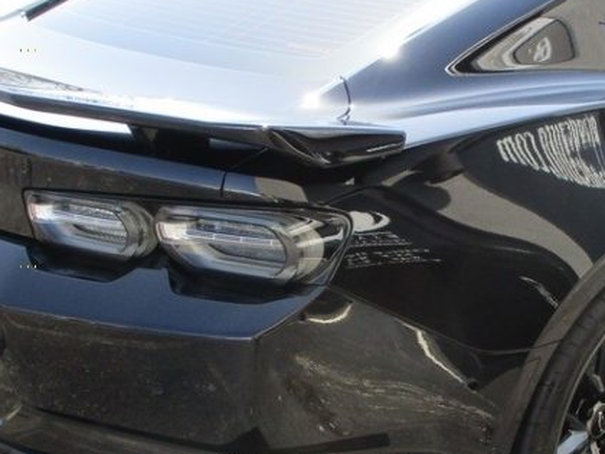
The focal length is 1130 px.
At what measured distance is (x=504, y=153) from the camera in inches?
87.9

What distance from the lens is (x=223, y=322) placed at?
199 cm

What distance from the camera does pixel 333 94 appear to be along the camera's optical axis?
2316 mm

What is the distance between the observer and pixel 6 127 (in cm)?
223

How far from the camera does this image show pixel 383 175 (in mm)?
2057

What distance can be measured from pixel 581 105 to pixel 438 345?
2.21ft

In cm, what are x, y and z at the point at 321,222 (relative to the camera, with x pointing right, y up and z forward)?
(4, 1, 199)

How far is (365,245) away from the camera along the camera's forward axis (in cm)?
201

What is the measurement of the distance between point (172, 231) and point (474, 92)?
738mm

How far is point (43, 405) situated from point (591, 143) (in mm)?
1246

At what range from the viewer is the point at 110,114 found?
2.00 metres

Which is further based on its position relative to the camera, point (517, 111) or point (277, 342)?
point (517, 111)

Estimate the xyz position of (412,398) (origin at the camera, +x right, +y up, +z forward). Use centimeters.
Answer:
(21, -32, 210)

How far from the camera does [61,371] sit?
2.14m

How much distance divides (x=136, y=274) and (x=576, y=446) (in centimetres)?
108

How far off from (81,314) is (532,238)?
882 millimetres

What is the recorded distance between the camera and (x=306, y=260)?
1.99 meters

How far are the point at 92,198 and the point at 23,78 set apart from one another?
312 mm

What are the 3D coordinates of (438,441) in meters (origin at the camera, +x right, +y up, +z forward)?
(0.26, -0.42, 2.15)
